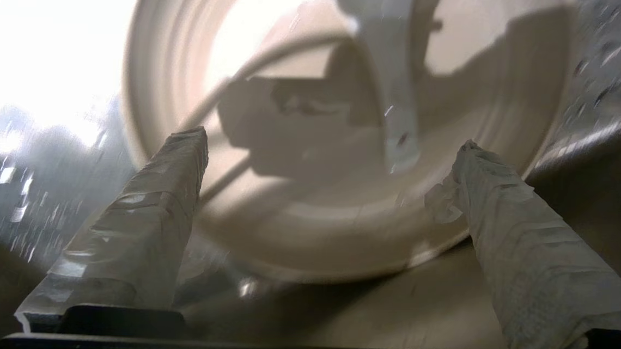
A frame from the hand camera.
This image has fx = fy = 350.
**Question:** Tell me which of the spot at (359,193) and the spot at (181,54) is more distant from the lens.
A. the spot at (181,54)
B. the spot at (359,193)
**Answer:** B

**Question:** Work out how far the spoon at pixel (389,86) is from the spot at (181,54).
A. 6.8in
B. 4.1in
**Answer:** B

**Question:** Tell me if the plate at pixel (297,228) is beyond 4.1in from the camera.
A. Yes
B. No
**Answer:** A

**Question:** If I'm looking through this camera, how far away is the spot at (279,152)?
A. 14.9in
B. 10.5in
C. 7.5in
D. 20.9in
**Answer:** C

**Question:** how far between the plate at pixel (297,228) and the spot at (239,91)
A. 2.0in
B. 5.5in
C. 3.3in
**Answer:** C

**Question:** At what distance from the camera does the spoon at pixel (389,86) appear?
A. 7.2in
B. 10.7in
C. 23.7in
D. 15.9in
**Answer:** A

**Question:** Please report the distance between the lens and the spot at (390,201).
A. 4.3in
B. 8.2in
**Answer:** B

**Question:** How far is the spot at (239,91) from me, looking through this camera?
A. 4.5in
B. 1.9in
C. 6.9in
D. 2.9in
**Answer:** C

